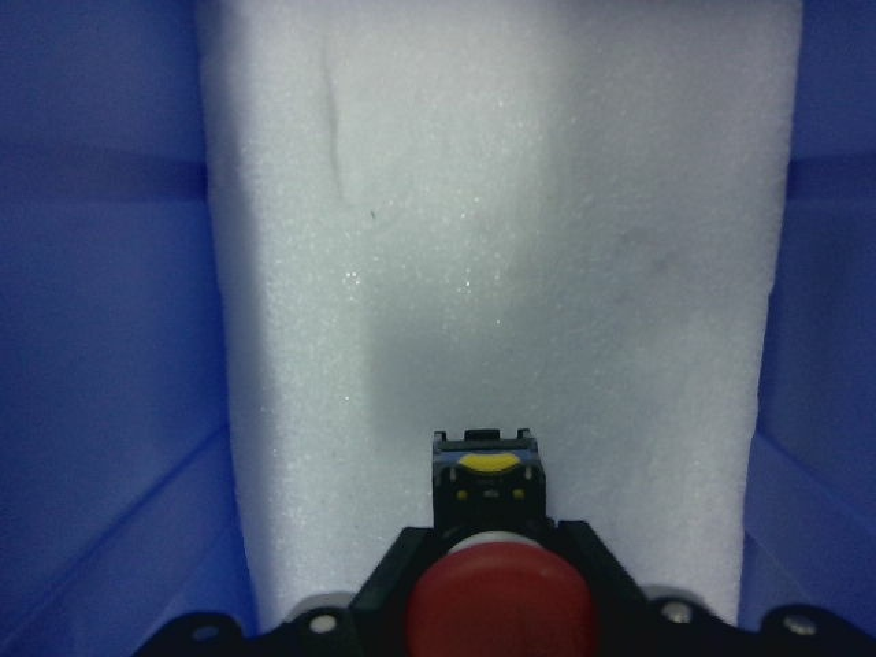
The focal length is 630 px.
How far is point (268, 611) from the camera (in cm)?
21.5
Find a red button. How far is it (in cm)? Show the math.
Pixel: (494, 598)
Edge pixels: (409, 599), (591, 599)
Size in the image = 591 - 409 = 182 px
Physical size ≈ 3.5 cm
Depth = focal length × physical size / size in the image = 630 × 3.5 / 182 = 12.1 cm
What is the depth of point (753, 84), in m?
0.180
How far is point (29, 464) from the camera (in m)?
0.119
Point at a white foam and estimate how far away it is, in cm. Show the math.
Pixel: (497, 212)
Edge pixels: (226, 312), (765, 312)
Size in the image = 765 - 226 = 539 px
Physical size ≈ 16.5 cm
Depth = focal length × physical size / size in the image = 630 × 16.5 / 539 = 19.3 cm
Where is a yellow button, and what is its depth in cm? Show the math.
Pixel: (490, 464)
Edge pixels: (460, 464), (520, 462)
Size in the image = √((520 - 460)² + (464 - 462)²) = 60 px
Physical size ≈ 1.5 cm
Depth = focal length × physical size / size in the image = 630 × 1.5 / 60 = 15.8 cm
